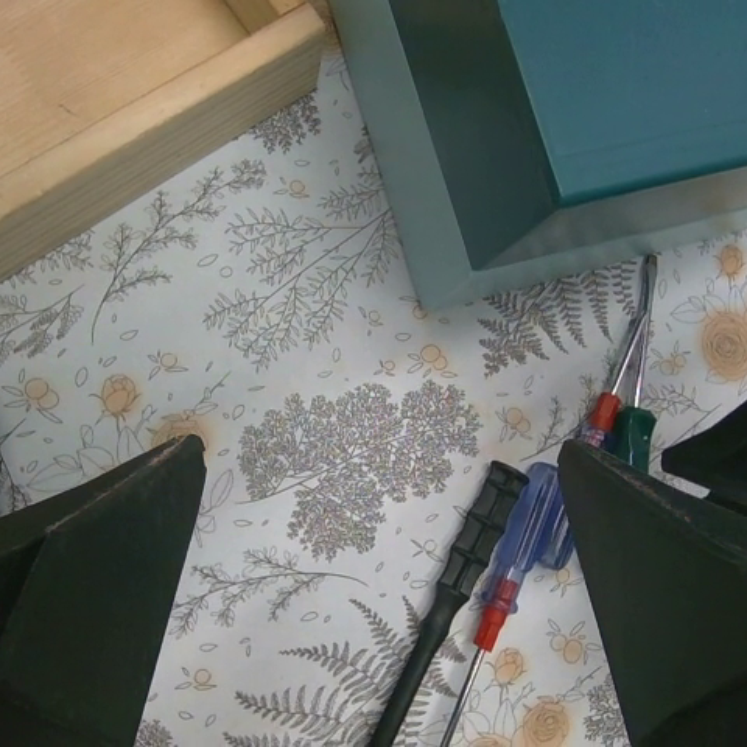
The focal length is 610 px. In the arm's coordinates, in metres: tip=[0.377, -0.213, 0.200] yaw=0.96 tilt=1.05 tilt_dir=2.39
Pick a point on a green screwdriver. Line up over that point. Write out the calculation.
Green screwdriver: at (635, 424)
Where the gripper would land: (307, 465)
Gap right in the picture: about 0.181 m
Gap up in the picture: about 0.023 m
Picture right, in the arm's axes = (cos(yaw), sin(yaw)) = (cos(0.96), sin(0.96)) = (0.574, 0.819)
Picture up, in the arm's axes = (-sin(yaw), cos(yaw)) = (-0.819, 0.574)
Move = gap right * picture right + gap up * picture up = 0.181 * (0.574, 0.819) + 0.023 * (-0.819, 0.574) = (0.085, 0.161) m
Goal = tip + move = (0.377, -0.213) + (0.085, 0.161) = (0.462, -0.052) m
Length of the move = sqrt(0.085^2 + 0.161^2) = 0.182 m
Lined up before the move (within 0.02 m)? 0.182 >= 0.02, so no
